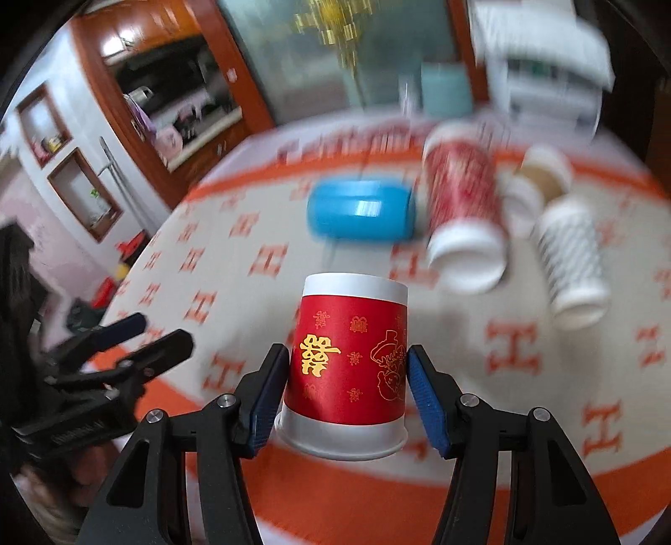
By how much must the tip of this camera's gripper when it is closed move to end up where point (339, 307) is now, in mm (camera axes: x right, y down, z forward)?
(-4, -29, -24)

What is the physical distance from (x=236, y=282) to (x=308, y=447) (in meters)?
0.254

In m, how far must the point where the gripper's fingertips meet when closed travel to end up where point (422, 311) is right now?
0.104

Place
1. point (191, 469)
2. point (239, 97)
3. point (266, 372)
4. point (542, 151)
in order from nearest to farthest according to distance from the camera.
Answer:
point (266, 372) < point (191, 469) < point (542, 151) < point (239, 97)

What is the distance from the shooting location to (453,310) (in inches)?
7.94

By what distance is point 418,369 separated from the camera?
0.321 ft

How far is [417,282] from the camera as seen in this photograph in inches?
8.97

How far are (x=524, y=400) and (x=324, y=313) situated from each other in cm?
15.9

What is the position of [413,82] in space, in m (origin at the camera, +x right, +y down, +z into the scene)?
(0.156, -0.481, 0.447)

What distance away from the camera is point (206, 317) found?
0.281m

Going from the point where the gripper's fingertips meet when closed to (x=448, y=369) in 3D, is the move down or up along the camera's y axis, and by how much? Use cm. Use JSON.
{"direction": "down", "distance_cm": 2.4}

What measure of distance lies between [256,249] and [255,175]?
0.274 metres

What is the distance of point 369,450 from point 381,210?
19.6 cm

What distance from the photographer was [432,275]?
0.227m

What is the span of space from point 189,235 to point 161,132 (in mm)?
1311

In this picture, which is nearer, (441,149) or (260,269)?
(441,149)

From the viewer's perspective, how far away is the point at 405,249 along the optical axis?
0.837 feet

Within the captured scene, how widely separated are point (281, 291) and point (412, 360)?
0.626 feet

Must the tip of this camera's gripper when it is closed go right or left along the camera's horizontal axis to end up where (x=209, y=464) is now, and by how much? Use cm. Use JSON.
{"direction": "left", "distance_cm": 3.6}

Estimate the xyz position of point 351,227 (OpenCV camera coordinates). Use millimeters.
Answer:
(5, -59, 248)

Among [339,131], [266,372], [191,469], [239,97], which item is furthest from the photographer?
[239,97]

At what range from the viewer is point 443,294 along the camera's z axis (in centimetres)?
21.3

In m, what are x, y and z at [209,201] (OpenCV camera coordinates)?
(-0.311, -0.196, 0.500)

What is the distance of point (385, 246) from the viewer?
26.5 centimetres

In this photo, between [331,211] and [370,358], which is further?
[331,211]

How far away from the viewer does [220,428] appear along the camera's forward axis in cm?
6.1
